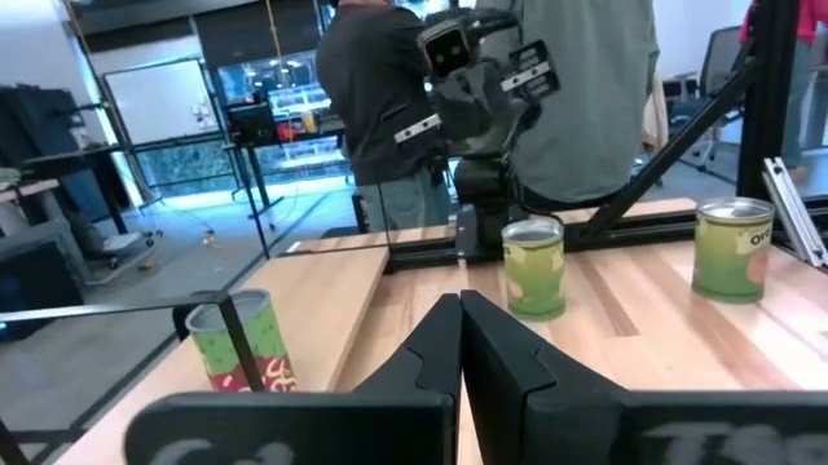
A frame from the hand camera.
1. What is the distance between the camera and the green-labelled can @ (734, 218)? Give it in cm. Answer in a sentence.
The green-labelled can @ (734, 218) has a depth from the camera of 42.5 cm.
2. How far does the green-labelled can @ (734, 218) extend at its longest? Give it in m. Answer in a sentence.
The estimated length of the green-labelled can @ (734, 218) is 0.115 m.
